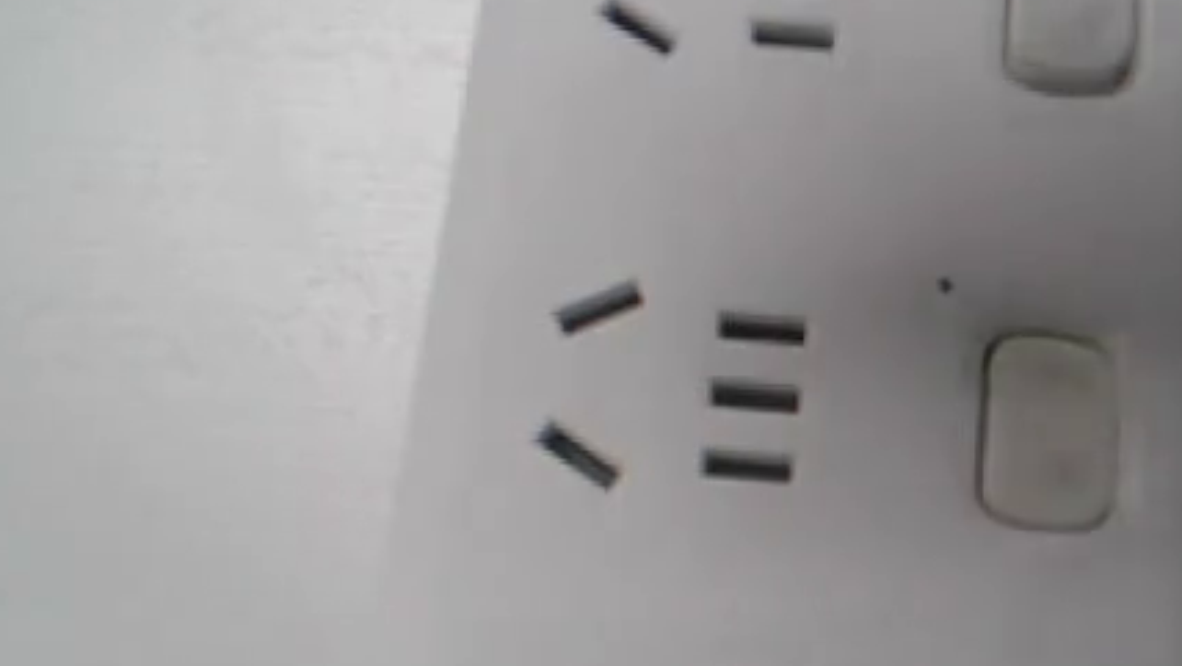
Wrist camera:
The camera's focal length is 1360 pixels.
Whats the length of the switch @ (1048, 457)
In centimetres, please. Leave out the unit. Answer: 1.6
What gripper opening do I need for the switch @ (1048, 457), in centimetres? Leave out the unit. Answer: 1.1
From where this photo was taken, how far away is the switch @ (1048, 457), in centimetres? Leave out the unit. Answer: 11.0
